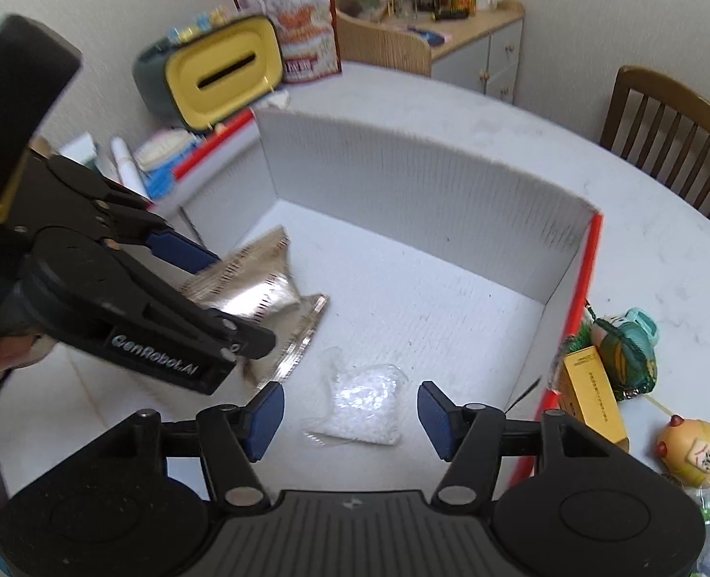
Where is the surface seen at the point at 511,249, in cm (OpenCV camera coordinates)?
(11.4, -2.9, 24.6)

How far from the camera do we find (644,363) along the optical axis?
175 millimetres

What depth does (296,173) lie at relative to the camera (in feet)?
1.04

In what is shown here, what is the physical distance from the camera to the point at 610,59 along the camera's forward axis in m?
0.66

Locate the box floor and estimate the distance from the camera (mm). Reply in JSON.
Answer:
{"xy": [428, 309], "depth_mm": 275}

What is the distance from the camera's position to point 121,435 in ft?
0.22

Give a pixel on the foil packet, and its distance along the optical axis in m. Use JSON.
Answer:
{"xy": [257, 289], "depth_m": 0.239}

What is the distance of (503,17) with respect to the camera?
0.68 m

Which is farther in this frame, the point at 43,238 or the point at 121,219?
the point at 121,219

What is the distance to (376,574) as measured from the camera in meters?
0.04

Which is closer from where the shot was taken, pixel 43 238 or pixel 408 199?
pixel 43 238

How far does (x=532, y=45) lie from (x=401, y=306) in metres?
1.02

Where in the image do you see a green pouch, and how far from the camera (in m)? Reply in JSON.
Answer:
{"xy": [626, 353], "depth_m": 0.178}

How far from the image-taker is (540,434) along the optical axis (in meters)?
0.08

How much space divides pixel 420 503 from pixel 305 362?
0.21 m

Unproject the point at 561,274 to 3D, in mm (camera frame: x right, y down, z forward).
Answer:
(149, -11, 232)

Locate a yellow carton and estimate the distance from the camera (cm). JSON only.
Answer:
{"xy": [592, 396], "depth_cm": 19.4}

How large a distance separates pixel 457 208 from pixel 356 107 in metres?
0.29

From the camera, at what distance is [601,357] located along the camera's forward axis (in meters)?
0.20

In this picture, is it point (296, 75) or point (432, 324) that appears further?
point (296, 75)

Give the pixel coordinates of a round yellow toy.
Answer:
(695, 450)

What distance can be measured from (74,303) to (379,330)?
21.4 cm
